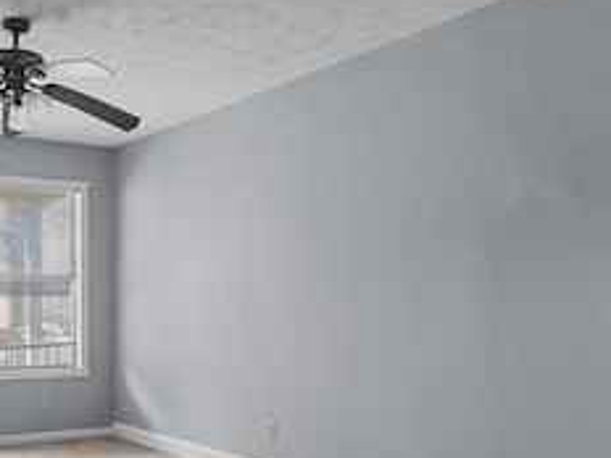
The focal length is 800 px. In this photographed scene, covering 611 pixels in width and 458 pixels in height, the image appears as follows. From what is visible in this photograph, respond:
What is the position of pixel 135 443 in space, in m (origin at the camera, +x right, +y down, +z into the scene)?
(-1.30, 1.66, 5.93)

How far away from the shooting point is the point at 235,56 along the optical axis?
14.5 ft

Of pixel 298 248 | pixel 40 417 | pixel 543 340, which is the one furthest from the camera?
pixel 40 417

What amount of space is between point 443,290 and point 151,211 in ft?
8.93

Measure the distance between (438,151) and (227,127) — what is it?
5.68 ft

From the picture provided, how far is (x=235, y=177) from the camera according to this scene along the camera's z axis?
535cm

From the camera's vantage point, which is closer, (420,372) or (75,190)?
(420,372)

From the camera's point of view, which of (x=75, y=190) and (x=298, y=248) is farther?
(x=75, y=190)

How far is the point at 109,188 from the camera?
6.46 metres

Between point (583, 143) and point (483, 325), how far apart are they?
2.86 feet

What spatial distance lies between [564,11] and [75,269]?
4.04 meters

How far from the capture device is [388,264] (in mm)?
4367

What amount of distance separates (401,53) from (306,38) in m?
0.49

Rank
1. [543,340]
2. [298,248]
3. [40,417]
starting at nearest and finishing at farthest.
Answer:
[543,340]
[298,248]
[40,417]

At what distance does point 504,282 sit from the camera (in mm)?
3856

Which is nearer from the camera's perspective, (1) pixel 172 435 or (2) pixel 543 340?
(2) pixel 543 340

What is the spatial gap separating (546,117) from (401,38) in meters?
0.94

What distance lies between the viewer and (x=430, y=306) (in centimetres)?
415

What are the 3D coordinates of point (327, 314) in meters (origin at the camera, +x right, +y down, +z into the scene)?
(0.10, 0.49, 4.66)

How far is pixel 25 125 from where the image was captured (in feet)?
12.0

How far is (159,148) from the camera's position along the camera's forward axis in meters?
6.04

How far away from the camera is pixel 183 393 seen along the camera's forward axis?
5634 mm

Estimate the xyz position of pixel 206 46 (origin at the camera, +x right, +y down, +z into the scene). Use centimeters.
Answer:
(-53, -93, 423)
